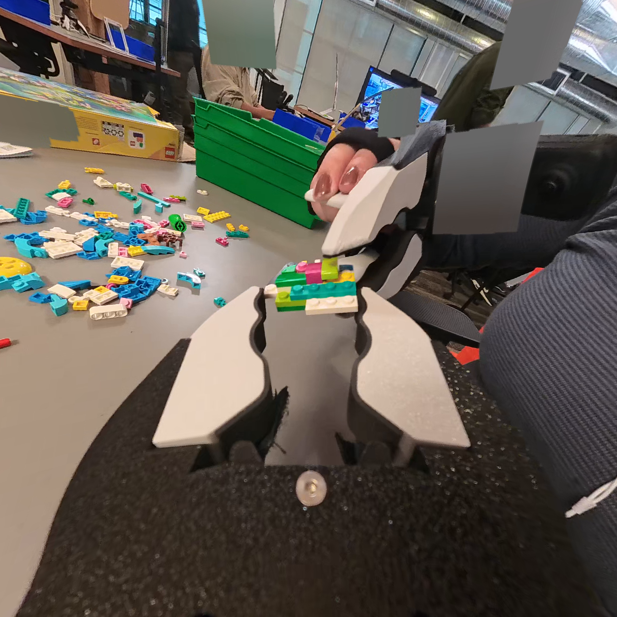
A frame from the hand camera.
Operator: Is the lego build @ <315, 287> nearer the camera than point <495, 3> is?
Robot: Yes.
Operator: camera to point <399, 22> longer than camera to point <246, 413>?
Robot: Yes.
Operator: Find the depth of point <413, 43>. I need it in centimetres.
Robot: 484.9
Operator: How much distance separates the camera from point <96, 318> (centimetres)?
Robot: 20.1
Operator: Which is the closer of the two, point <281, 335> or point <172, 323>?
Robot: point <172, 323>
